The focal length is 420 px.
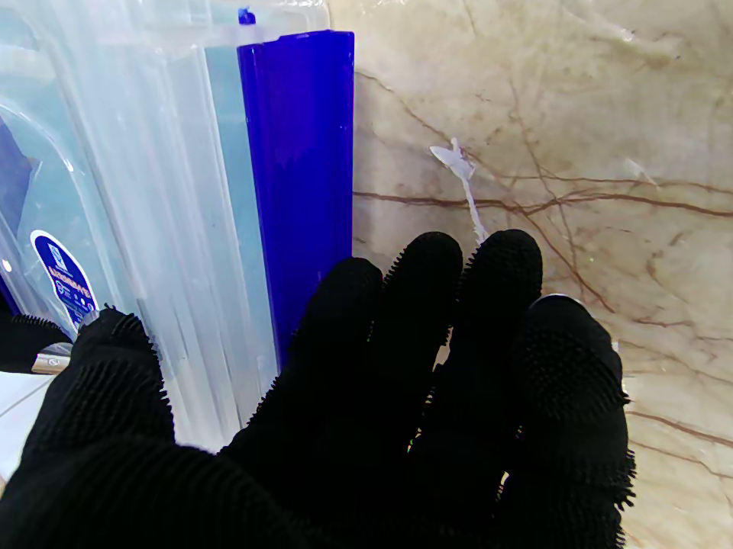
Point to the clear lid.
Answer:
(94, 152)

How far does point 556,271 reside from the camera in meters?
0.118

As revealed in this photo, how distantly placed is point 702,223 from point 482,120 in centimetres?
5.2

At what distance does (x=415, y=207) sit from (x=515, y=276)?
0.039m

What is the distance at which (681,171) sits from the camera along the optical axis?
0.313ft

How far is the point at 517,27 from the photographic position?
98 millimetres

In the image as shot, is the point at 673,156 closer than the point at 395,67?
Yes

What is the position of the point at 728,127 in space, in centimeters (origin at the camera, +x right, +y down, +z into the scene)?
(6.9, -2.8, 8.9)

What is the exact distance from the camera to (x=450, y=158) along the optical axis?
119 mm

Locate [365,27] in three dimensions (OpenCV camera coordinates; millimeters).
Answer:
(-1, -66, 115)

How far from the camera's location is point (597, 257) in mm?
111

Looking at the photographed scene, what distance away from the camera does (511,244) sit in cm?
11.0

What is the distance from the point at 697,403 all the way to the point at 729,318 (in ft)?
0.086

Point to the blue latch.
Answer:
(303, 152)

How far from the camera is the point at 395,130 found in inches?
4.87

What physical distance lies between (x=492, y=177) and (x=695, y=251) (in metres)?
0.047

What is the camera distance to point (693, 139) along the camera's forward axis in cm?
9.2

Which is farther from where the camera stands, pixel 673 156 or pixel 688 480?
pixel 688 480
